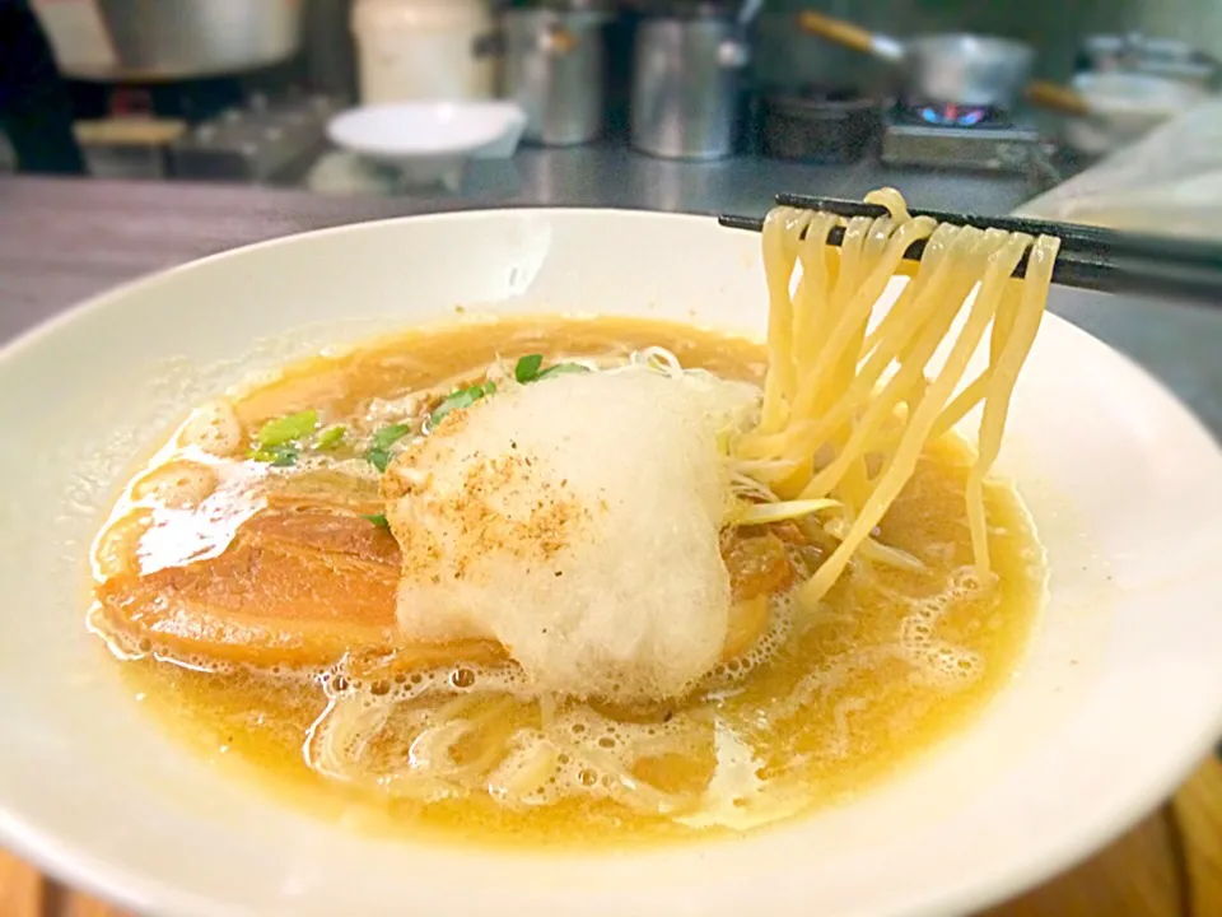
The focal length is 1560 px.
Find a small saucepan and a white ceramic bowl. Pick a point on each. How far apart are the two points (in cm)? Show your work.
Small saucepan: at (941, 61), depth ≈ 237.7 cm
White ceramic bowl: at (429, 135), depth ≈ 160.4 cm
Offset in the image plane ≈ 74.0 cm
Depth offset = 237.7 - 160.4 = 77.3 cm
Straight-line distance = √(offset in the image plane² + depth offset²) = √(74.0² + 77.3²) = 107.0 cm
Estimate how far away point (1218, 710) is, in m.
0.902
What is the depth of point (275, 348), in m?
1.416
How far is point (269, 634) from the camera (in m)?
1.102
